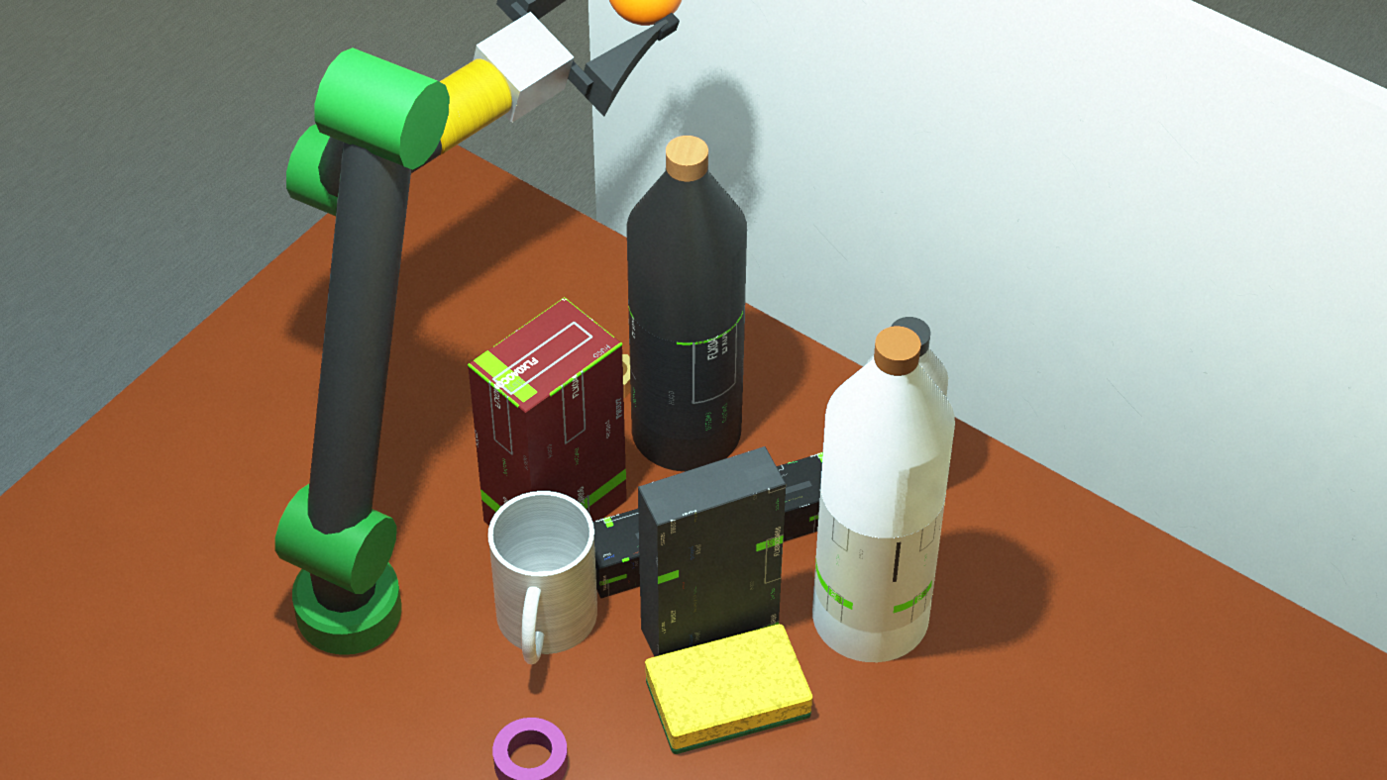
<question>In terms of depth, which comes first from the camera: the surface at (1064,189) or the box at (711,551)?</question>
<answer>box at (711,551)</answer>
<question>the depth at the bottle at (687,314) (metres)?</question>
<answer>1.84</answer>
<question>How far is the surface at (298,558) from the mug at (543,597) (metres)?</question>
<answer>0.18</answer>
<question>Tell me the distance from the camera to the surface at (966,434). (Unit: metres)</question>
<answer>2.00</answer>
